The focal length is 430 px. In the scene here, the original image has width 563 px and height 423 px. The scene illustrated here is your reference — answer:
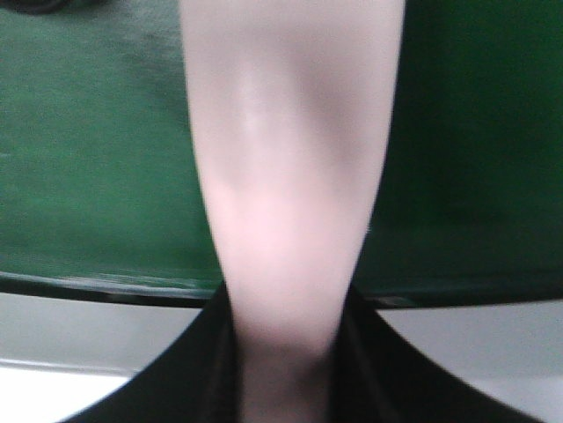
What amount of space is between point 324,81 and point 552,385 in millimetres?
148

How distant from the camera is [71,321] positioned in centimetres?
15.9

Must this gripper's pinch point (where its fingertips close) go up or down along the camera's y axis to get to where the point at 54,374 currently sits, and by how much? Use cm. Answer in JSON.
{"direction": "down", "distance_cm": 3.3}

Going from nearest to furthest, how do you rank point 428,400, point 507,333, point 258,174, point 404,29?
point 428,400 → point 258,174 → point 404,29 → point 507,333

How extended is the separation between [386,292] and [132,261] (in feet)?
0.332

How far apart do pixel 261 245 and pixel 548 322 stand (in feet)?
0.425

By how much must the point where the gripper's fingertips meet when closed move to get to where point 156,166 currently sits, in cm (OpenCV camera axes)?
(-4.5, -4.1, 3.4)

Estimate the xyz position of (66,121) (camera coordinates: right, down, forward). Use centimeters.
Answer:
(-7.4, -2.6, 15.1)

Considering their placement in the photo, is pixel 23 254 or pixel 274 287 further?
pixel 23 254

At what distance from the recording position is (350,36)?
7.9 centimetres

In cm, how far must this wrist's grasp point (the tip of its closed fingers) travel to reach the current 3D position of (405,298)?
6.0

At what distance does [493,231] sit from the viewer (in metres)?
0.161

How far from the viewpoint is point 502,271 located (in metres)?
0.174

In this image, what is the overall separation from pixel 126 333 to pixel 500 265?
14.3 centimetres

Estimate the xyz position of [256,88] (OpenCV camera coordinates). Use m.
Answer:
(-0.005, -0.020, 0.080)

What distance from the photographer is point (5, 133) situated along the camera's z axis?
6.09 inches

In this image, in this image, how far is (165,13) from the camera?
13.2 cm

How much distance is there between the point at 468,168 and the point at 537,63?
0.120 feet

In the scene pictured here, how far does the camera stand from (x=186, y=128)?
0.148 meters

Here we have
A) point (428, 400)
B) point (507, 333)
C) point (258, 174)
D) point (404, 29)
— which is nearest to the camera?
point (428, 400)

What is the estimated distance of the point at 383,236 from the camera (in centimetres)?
16.7

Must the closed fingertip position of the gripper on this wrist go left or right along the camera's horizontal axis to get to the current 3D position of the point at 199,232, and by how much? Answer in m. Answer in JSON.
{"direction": "left", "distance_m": 0.031}

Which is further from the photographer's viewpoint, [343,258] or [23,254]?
[23,254]

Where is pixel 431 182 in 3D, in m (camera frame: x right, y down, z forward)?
(0.050, -0.004, 0.145)

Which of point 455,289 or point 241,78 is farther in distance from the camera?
point 455,289

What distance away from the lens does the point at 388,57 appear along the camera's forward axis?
8.5cm

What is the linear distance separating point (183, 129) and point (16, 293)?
91 millimetres
